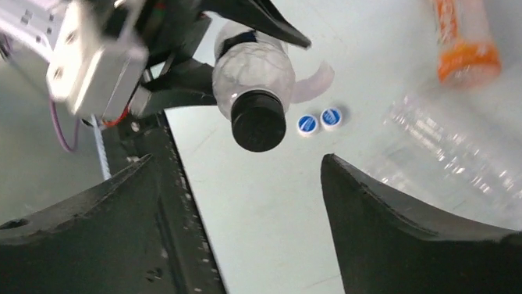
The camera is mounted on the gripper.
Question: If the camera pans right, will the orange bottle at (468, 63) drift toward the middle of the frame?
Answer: Yes.

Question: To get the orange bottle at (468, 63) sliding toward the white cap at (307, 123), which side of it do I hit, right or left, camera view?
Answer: Right.

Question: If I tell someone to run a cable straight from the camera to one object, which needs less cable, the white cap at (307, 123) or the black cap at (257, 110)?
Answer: The black cap.

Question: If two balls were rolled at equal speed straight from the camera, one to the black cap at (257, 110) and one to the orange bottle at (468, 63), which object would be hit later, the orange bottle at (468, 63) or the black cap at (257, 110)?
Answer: The orange bottle.

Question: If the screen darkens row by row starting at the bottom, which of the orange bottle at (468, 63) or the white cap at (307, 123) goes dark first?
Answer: The white cap.

